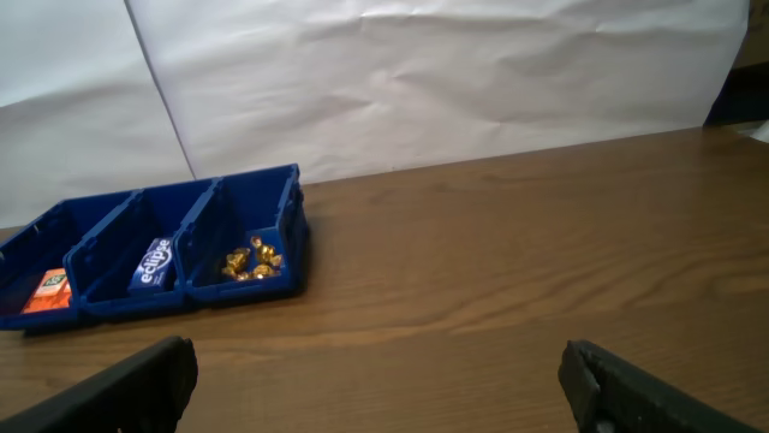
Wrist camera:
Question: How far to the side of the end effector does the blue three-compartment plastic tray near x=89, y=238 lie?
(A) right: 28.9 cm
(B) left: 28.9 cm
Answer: B

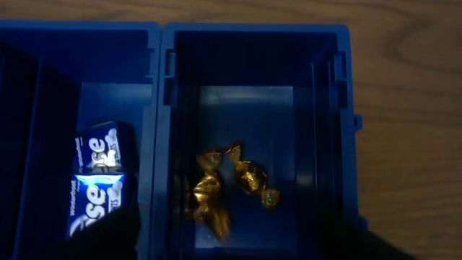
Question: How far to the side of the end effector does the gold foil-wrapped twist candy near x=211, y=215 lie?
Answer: Left: 1.5 cm

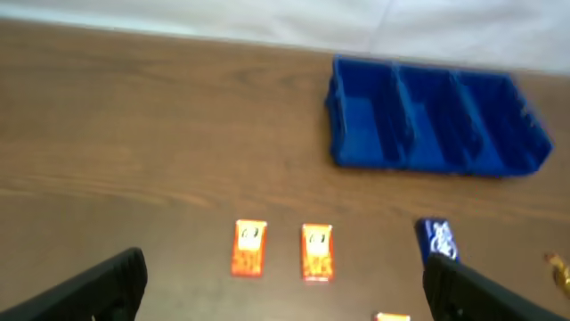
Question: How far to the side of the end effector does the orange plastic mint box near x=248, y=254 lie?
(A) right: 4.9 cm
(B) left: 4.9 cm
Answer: B

